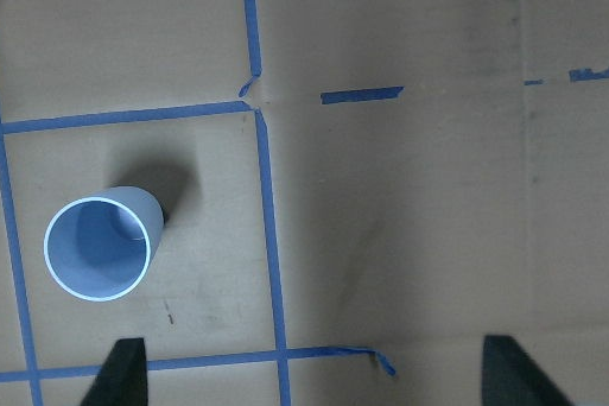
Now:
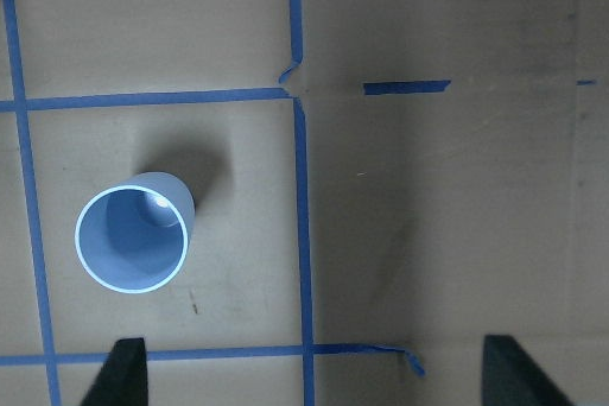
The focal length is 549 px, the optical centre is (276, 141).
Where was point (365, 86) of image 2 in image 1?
[322, 95]
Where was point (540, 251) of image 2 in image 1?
[502, 247]
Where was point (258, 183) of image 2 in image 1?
[225, 193]
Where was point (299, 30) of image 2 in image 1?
[257, 46]
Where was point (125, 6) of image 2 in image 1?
[91, 31]
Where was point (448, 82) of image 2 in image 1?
[400, 88]
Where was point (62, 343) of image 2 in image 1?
[44, 358]
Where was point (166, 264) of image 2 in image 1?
[135, 273]
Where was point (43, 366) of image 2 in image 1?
[26, 382]
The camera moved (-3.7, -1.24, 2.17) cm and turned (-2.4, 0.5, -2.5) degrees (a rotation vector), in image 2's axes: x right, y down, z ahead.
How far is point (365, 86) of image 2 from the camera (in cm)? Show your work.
In image 1: (322, 95)
Lens distortion: small
Corrected for the turn = (322, 95) rotated by (2.4, -0.5, 2.5) degrees = (320, 74)
Parallax in x = 320 - 365 = -45 px
Pixels from centre = 320 - 276 = 44 px
Depth = (focal length * move right - pixels from centre * move ahead) / parallax = (549 * (-3.7) - 44 * 2.17) / (-45) = (-2031.3 - 95.48) / (-45) = -2126.78 / (-45) = 47.3 cm
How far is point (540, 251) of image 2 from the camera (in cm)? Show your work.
In image 1: (502, 247)
Lens distortion: small
Corrected for the turn = (502, 247) rotated by (2.4, -0.5, 2.5) degrees = (490, 233)
Parallax in x = 490 - 540 = -50 px
Pixels from centre = 490 - 276 = 214 px
Depth = (focal length * move right - pixels from centre * move ahead) / parallax = (549 * (-3.7) - 214 * 2.17) / (-50) = (-2031.3 - 464.38) / (-50) = -2495.68 / (-50) = 49.9 cm
